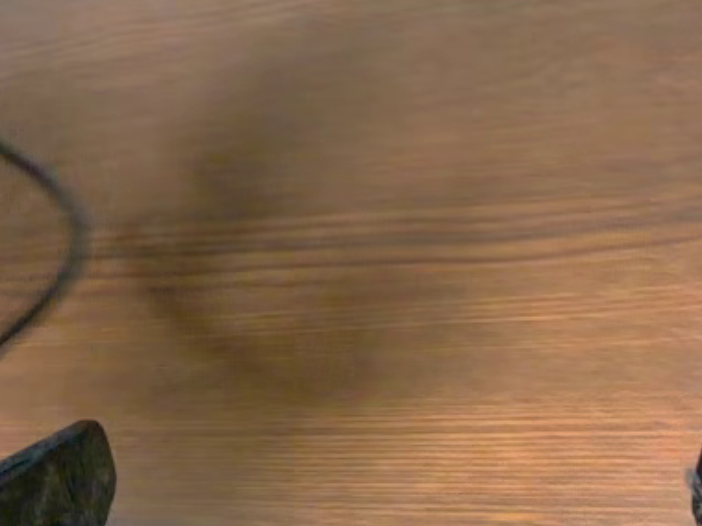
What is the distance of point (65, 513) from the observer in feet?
0.290

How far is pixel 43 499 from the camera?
0.083 meters

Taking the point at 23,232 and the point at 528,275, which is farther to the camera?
the point at 23,232

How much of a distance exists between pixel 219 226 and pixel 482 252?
0.453 feet

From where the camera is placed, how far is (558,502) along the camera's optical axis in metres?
0.220

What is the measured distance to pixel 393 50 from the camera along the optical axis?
1.087 ft

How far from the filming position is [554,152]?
0.276 meters

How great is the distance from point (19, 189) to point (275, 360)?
8.30 inches

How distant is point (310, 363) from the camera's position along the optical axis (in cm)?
27.3

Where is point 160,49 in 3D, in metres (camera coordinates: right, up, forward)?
(-0.120, 0.137, 0.391)

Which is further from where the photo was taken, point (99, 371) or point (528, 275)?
point (99, 371)

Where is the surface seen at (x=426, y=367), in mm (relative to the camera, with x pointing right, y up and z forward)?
(33, -45, 256)

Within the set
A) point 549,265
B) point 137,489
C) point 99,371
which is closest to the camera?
point 549,265

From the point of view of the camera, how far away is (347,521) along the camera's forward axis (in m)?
0.242

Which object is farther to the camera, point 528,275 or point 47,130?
point 47,130

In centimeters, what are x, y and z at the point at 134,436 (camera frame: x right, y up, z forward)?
(-9.8, -7.9, 28.7)

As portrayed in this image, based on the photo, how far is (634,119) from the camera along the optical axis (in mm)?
269

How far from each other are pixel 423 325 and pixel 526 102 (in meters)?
0.124

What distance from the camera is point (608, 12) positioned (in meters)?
0.298

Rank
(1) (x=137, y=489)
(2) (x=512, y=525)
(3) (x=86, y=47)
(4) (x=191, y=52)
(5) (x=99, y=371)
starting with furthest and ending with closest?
(3) (x=86, y=47) > (4) (x=191, y=52) > (5) (x=99, y=371) > (1) (x=137, y=489) > (2) (x=512, y=525)

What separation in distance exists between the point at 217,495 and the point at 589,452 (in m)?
0.155

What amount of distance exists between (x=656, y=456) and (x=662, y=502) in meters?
0.016

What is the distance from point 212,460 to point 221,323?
0.206 ft
